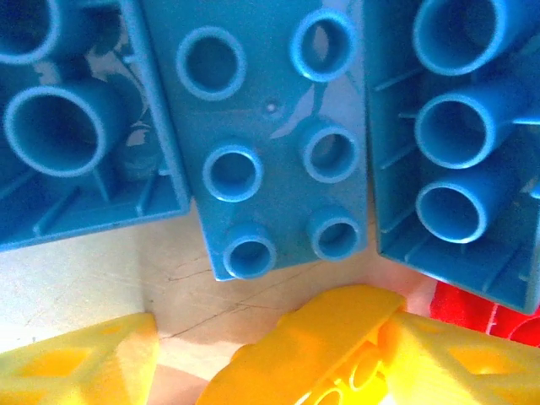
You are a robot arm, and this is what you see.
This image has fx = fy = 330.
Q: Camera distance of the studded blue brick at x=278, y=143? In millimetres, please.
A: Roughly 52 mm
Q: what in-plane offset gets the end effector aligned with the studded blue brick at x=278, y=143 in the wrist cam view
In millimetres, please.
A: Right: 1 mm, then up: 58 mm
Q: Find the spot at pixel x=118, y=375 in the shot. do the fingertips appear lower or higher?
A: Higher
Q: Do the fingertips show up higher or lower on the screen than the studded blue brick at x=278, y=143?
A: Lower
